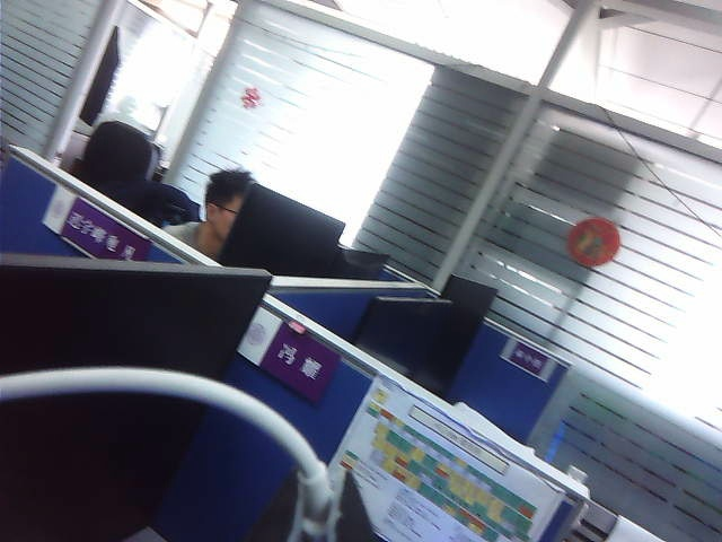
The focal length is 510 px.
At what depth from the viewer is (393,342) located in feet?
4.14

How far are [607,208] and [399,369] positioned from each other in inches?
37.26

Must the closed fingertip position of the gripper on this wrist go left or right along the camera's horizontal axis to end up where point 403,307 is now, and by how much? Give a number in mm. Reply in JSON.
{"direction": "right", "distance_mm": 86}

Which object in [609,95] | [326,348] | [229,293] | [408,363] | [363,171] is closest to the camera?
[229,293]

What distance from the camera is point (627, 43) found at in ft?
8.68

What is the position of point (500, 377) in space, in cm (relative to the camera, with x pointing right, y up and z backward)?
(45.4, -36.9, -179.9)

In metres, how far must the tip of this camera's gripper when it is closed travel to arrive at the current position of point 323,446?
0.73

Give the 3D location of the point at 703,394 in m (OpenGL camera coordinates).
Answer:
(1.069, -0.392, -1.653)

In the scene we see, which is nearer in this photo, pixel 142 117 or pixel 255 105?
pixel 255 105

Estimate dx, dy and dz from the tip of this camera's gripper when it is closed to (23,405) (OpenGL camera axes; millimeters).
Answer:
(-245, -60, -280)

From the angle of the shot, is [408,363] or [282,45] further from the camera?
[282,45]

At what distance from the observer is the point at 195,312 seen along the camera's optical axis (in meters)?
0.50

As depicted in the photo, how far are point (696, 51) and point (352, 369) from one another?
256.5cm

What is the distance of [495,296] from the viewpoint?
1732 mm

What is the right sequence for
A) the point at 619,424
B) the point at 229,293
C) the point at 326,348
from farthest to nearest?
the point at 619,424
the point at 326,348
the point at 229,293

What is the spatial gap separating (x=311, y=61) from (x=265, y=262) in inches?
48.86

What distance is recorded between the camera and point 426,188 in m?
1.99

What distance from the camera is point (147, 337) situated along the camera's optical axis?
45.7cm

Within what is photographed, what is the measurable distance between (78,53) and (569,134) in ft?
7.41

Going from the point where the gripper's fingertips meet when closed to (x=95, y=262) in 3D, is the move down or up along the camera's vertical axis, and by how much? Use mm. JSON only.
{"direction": "up", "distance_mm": 45}

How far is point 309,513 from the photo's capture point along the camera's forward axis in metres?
0.09

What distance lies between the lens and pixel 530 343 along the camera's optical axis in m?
1.79

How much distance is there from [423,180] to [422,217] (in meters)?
0.15

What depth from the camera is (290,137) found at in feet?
7.23

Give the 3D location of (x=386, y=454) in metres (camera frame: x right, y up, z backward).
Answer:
(0.023, -0.264, -0.746)

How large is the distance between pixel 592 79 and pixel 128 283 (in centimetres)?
250.4

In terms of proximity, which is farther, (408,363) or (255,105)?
(255,105)
